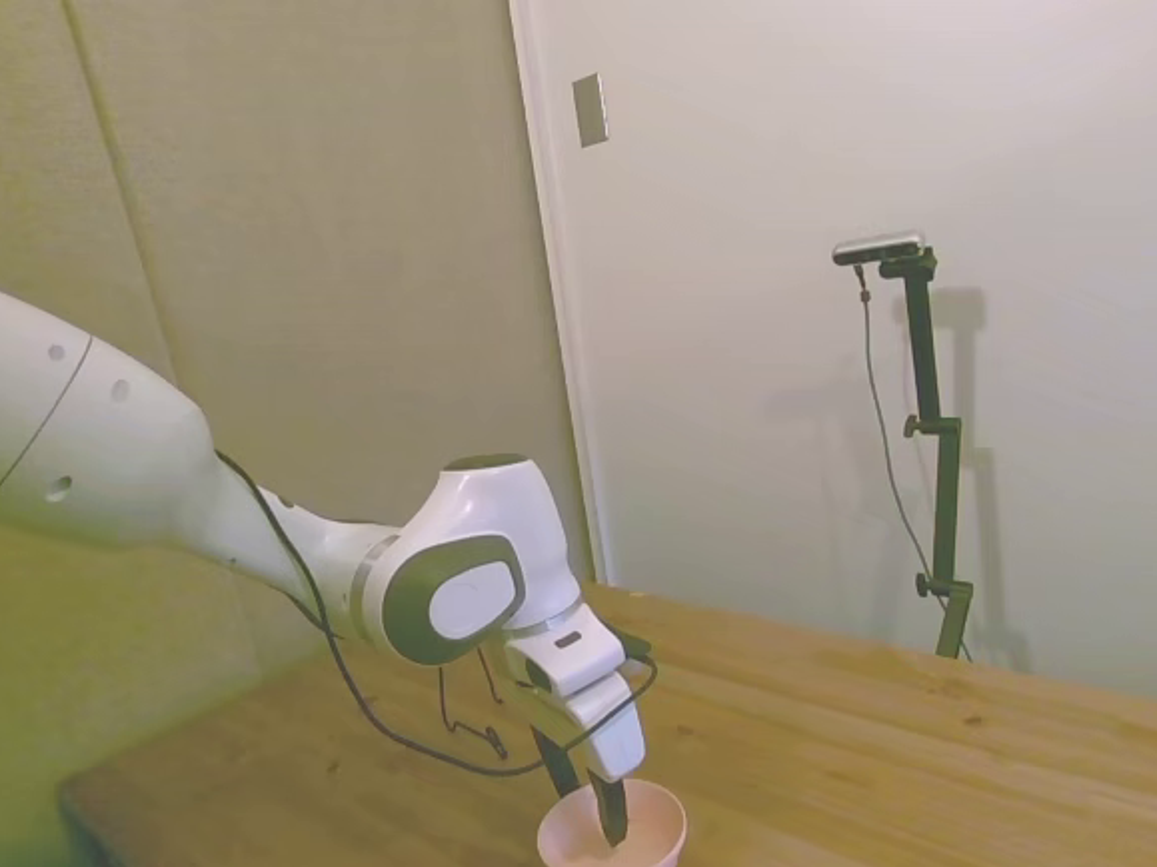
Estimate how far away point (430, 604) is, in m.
0.53
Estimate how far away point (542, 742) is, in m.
0.73
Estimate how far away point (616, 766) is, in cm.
59.2
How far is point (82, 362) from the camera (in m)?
0.41
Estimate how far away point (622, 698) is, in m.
0.60
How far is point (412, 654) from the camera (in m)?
0.54
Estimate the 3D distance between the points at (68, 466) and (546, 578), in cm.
32.0
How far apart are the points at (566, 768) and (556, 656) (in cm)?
19.6
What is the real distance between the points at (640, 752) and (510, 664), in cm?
12.2
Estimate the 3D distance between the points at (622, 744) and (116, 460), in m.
0.38
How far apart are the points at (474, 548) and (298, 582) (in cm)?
15.1
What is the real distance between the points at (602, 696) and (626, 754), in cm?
4.9
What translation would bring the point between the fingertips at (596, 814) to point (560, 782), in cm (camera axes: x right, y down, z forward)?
-3.5, -2.0, 2.3
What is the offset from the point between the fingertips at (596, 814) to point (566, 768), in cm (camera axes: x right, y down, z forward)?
-2.9, -3.2, 2.5
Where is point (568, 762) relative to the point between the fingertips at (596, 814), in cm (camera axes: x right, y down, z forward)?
-2.7, -3.8, 2.6
